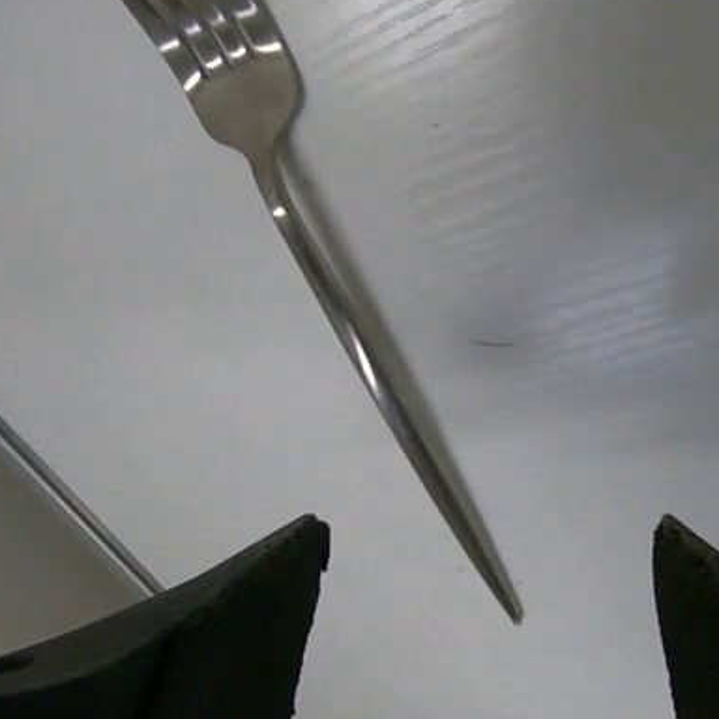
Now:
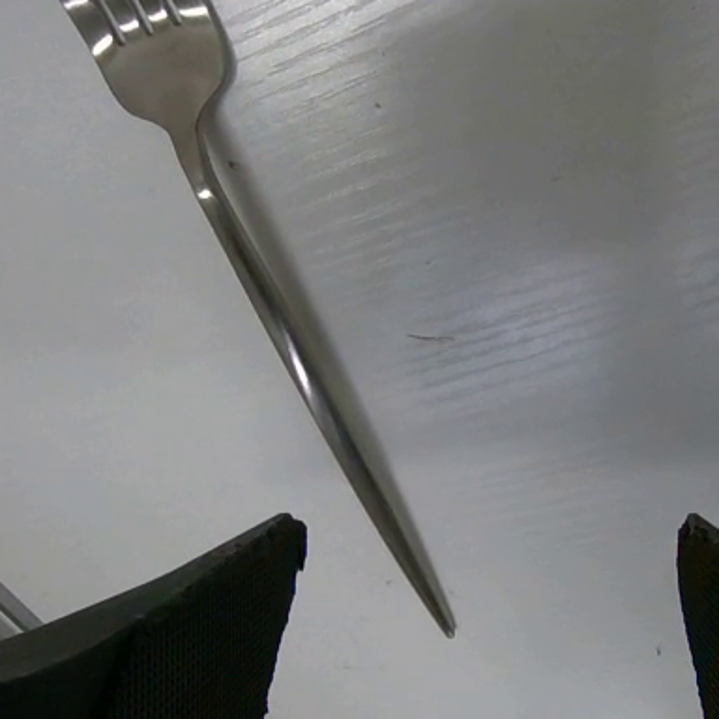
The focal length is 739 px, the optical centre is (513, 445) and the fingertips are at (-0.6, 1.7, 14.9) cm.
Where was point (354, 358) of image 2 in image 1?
[419, 360]
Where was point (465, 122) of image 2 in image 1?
[520, 139]
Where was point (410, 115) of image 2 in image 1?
[468, 134]
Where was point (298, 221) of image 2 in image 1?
[365, 233]
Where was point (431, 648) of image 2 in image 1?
[502, 633]
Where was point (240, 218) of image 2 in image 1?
[311, 232]
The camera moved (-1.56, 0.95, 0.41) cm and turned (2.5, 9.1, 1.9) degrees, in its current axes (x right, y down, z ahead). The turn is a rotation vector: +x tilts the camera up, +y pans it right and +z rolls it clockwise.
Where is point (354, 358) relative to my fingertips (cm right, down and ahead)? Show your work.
Same point in image 1: (419, 360)
Lens distortion: small
Corrected for the turn = (419, 360) rotated by (-2.5, -9.1, -1.9) degrees = (295, 396)
Parallax in x = 295 − 354 = -59 px
Pixels from centre = 295 − 513 = -218 px
Depth = (focal length × move right − pixels from centre × move ahead) ÷ parallax = (739 × (-1.56) − (-218) × 0.41) ÷ (-59) = (-1152.84 − (-89.38)) ÷ (-59) = -1063.46 ÷ (-59) = 18.0 cm
Right of the camera = (x − centre x) × depth ÷ focal length = (354 − 513) × 18.0 ÷ 739 = -3.9 cm
Down from the camera = (y − centre y) × depth ÷ focal length = (358 − 445) × 18.0 ÷ 739 = -2.1 cm
From the fingertips = (right, down, depth) − fingertips = (-3.9, -2.1, 18.0) − (-0.6, 1.7, 14.9) = (-3.3, -3.8, 3.1) cm
Is that point where the fingertips would close? no
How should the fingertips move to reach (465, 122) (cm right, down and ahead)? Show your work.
Same point in image 1: (520, 139)
Lens distortion: small
Corrected for the turn = (520, 139) rotated by (-2.5, -9.1, -1.9) degrees = (393, 175)
Parallax in x = 393 − 465 = -72 px
Pixels from centre = 393 − 513 = -120 px
Depth = (focal length × move right − pixels from centre × move ahead) ÷ parallax = (739 × (-1.56) − (-120) × 0.41) ÷ (-72) = (-1152.84 − (-49.2)) ÷ (-72) = -1103.64 ÷ (-72) = 15.3 cm
Right of the camera = (x − centre x) × depth ÷ focal length = (465 − 513) × 15.3 ÷ 739 = -1.0 cm
Down from the camera = (y − centre y) × depth ÷ focal length = (122 − 445) × 15.3 ÷ 739 = -6.7 cm
From the fingertips = (right, down, depth) − fingertips = (-1.0, -6.7, 15.3) − (-0.6, 1.7, 14.9) = (-0.4, -8.4, 0.4) cm
Is that point where the fingertips would close? no
